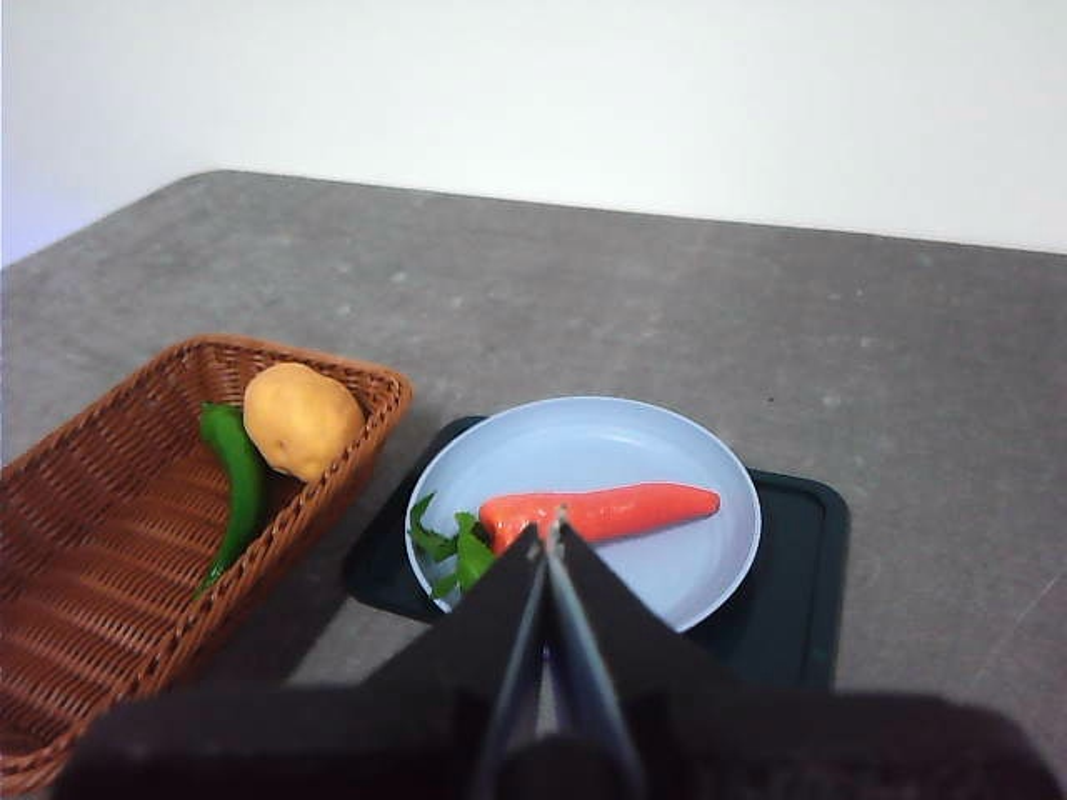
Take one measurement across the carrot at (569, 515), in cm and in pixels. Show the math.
Physical span ≈ 13.7 cm
Edges: (483, 527), (718, 496)
Span in the image = sqrt((718 - 483)^2 + (527 - 496)^2) = 237 px
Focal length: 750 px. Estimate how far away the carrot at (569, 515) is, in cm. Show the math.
Depth = focal length * physical span / span in the image = 750 * 13.7 / 237 = 43.4 cm
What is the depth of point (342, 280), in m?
0.717
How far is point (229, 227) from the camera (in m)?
0.831
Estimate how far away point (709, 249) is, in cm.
72.0
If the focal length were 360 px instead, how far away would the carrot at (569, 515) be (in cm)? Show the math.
Depth = focal length * physical span / span in the image = 360 * 13.7 / 237 = 20.8 cm
